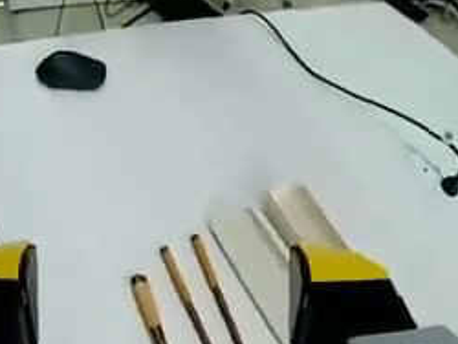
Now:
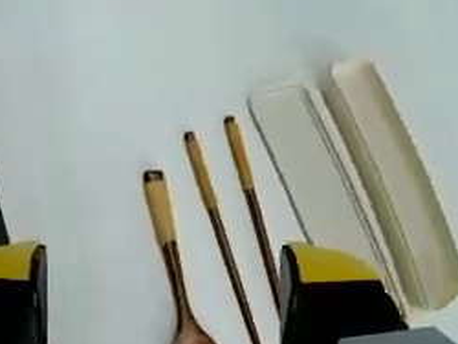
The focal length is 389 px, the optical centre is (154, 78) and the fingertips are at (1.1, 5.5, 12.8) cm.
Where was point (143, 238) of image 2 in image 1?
[133, 327]
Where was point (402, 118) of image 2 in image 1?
[332, 224]
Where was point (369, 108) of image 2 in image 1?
[304, 221]
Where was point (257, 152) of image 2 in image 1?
[219, 260]
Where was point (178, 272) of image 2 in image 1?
out of view
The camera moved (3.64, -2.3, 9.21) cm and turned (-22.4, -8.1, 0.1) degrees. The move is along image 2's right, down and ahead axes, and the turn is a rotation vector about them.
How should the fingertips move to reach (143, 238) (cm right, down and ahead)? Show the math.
Match in image 1: (133, 327)
Lens distortion: too large to triangulate
Depth by eye ~ 26.1 cm
Right of the camera ~ -0.8 cm
Down from the camera ~ 11.5 cm
Offset = (right, down, depth) - fingertips = (-0.8, 11.5, 26.1) - (1.1, 5.5, 12.8) = (-1.9, 6.0, 13.3) cm
Between the fingers? no
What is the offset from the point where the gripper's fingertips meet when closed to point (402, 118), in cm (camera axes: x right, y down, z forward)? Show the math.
Match in image 1: (332, 224)
Lens distortion: too large to triangulate
Depth by eye ~ 28.7 cm
Right of the camera ~ 21.4 cm
Down from the camera ~ 3.4 cm
Offset = (right, down, depth) - fingertips = (21.4, 3.4, 28.7) - (1.1, 5.5, 12.8) = (20.3, -2.1, 15.9) cm
Between the fingers? no
